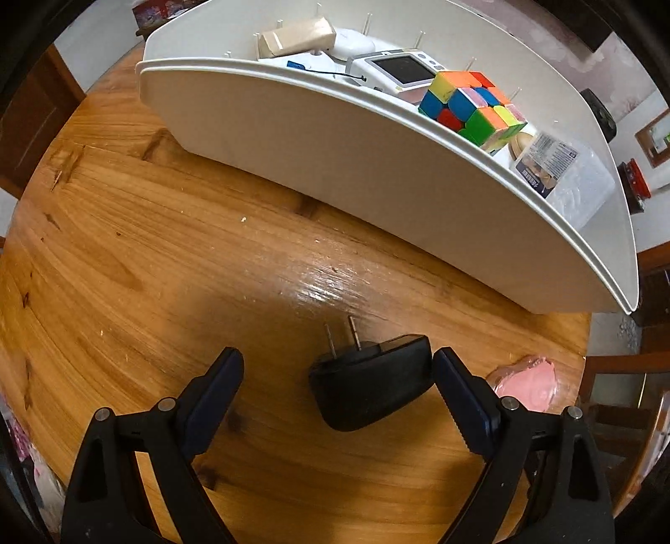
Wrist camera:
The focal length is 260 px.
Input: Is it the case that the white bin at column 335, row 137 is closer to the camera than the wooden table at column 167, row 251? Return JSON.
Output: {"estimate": true}
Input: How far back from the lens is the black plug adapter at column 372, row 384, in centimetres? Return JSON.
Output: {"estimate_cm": 9.9}
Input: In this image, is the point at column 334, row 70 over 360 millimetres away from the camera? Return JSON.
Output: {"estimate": false}
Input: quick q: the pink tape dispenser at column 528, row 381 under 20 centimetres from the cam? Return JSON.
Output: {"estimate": true}
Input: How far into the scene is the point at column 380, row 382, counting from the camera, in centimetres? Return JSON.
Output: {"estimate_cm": 10.0}
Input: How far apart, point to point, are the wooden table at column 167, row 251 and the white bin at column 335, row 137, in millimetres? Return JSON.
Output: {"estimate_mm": 110}
